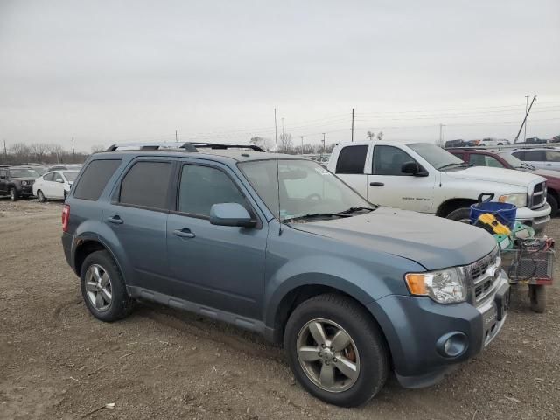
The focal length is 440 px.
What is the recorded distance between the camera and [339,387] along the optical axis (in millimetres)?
3020

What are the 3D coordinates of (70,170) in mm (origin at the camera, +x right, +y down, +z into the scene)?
(-9762, -1855, 20375)

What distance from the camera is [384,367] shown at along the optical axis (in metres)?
2.83

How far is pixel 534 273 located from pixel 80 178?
5.00m

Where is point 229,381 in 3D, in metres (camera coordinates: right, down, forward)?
(-0.39, 1.34, 3.42)

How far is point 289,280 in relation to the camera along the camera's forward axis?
3129mm

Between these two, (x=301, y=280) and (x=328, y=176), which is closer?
(x=301, y=280)

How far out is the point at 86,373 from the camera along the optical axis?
3.59 m

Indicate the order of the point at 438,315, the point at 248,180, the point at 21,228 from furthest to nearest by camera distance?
the point at 21,228 > the point at 248,180 > the point at 438,315

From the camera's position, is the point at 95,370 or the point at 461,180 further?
the point at 461,180

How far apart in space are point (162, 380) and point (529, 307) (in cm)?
390

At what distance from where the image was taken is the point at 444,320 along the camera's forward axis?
2.68m

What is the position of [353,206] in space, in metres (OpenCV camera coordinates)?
(0.69, -0.03, 4.09)

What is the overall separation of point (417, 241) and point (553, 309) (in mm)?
2791

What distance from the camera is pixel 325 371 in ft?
10.0

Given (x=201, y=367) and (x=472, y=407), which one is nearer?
(x=472, y=407)

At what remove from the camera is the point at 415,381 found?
109 inches

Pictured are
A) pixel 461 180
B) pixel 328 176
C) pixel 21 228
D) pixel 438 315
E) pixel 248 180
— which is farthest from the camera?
pixel 21 228

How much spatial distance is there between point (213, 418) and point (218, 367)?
2.30ft

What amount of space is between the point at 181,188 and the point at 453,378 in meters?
2.78

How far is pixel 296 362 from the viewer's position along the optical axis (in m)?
3.20

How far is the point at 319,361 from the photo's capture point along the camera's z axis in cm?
313

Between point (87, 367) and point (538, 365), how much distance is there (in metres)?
3.76
